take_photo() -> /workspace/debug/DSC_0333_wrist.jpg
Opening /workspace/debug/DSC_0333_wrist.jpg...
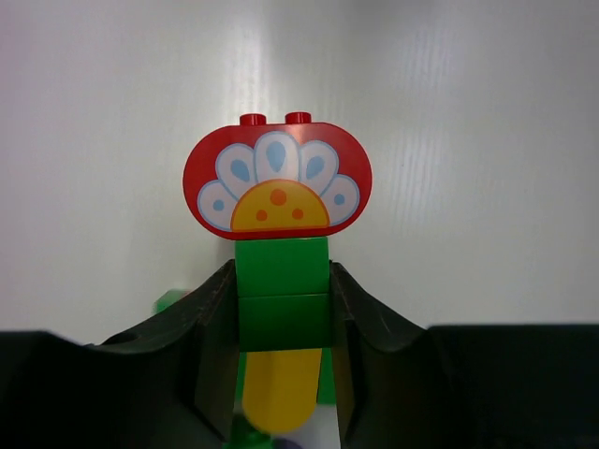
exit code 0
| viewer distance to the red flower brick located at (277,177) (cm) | 12.7 |
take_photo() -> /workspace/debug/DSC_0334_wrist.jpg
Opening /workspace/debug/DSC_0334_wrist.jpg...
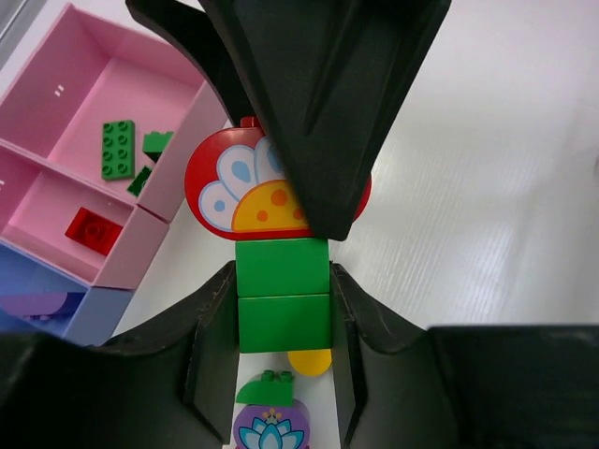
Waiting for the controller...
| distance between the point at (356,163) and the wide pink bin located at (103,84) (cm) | 40.9 |
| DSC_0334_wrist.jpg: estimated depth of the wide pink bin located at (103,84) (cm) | 41.2 |
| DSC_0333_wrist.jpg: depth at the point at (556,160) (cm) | 24.2 |
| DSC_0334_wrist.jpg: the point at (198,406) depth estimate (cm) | 7.8 |
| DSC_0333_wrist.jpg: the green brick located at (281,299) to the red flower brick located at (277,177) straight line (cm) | 4.3 |
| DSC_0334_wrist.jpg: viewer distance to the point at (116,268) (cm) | 30.8 |
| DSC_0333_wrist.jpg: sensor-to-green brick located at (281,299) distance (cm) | 13.1 |
